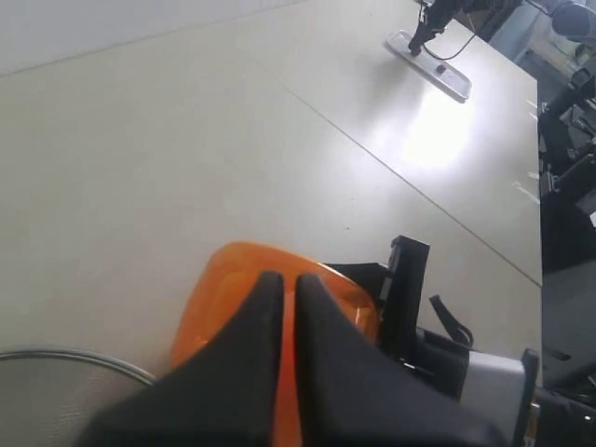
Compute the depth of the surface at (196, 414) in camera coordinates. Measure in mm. 55
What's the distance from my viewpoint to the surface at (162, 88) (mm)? 532
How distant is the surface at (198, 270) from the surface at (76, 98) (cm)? 21.6
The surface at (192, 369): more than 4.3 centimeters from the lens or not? Yep.
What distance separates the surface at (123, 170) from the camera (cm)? 42.9
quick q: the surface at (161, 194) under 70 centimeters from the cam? Yep.
